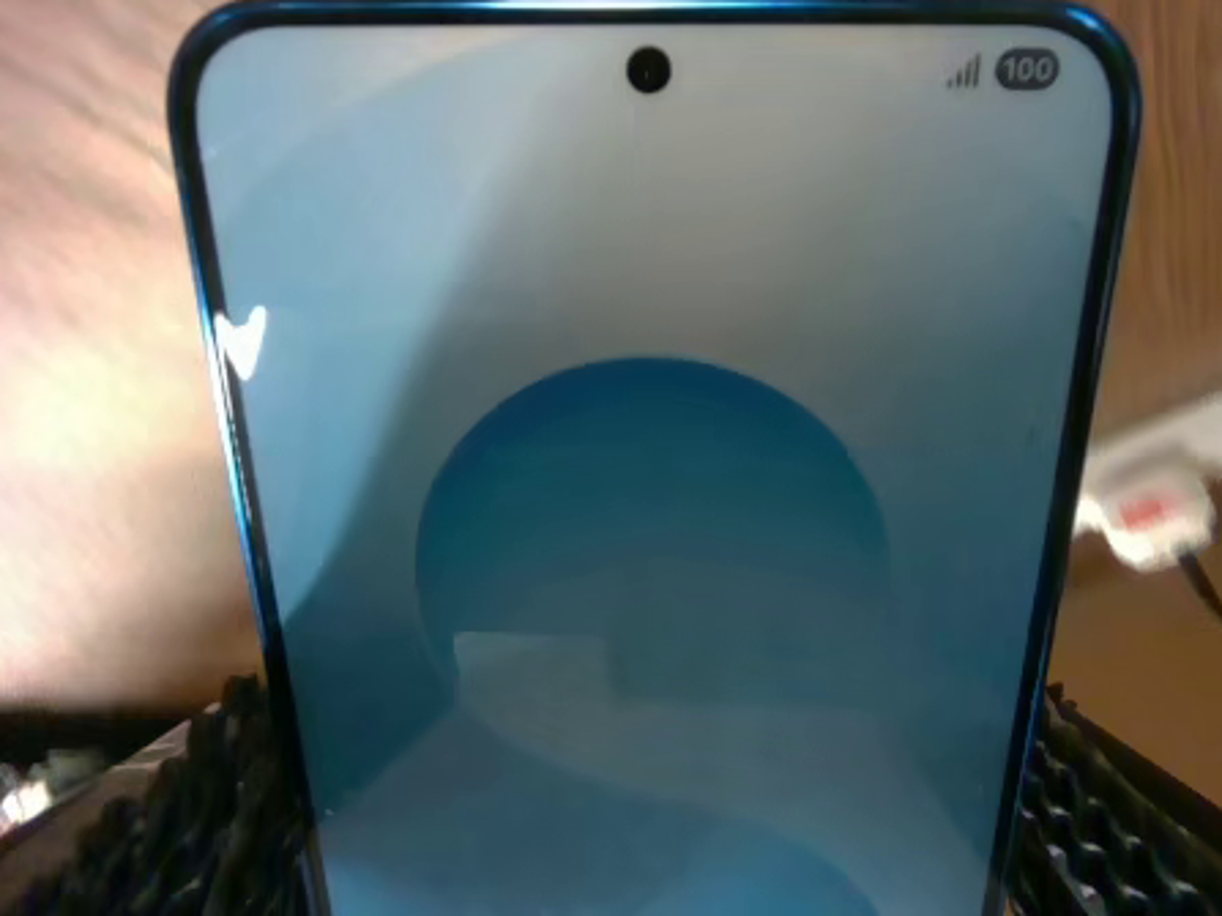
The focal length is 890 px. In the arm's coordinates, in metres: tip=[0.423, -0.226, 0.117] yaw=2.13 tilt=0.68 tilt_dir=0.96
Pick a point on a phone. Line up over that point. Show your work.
Phone: at (652, 479)
Going straight down, the gripper lands at: (664, 740)
Gap right in the picture ≈ 0.003 m
Gap up in the picture ≈ 0.030 m
Picture right, in the arm's axes = (cos(yaw), sin(yaw)) = (cos(2.13), sin(2.13)) = (-0.531, 0.848)
Picture up, in the arm's axes = (-sin(yaw), cos(yaw)) = (-0.848, -0.531)
Move = gap right × picture right + gap up × picture up = 0.003 × (-0.531, 0.848) + 0.030 × (-0.848, -0.531) = (-0.027, -0.013) m
Goal = tip + move = (0.423, -0.226) + (-0.027, -0.013) = (0.396, -0.239) m
Length of the move = √((-0.027)² + (-0.013)²) = 0.030 m
Lined up before moving (within 0.02 m)? 0.030 ≥ 0.02, so no
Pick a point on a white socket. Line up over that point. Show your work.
White socket: at (1193, 466)
Going straight down, the gripper lands at: (664, 740)
Gap right in the picture ≈ 0.304 m
Gap up in the picture ≈ -0.298 m (as if seen from straight overhead; perspective puts the point's pixel above the landing spot)
Picture right, in the arm's axes = (cos(yaw), sin(yaw)) = (cos(2.13), sin(2.13)) = (-0.531, 0.848)
Picture up, in the arm's axes = (-sin(yaw), cos(yaw)) = (-0.848, -0.531)
Move = gap right × picture right + gap up × picture up = 0.304 × (-0.531, 0.848) + (-0.298) × (-0.848, -0.531) = (0.091, 0.416) m
Goal = tip + move = (0.423, -0.226) + (0.091, 0.416) = (0.514, 0.190) m
Length of the move = √(0.091² + 0.416²) = 0.426 m
Lined up before moving (within 0.02 m)? 0.426 ≥ 0.02, so no
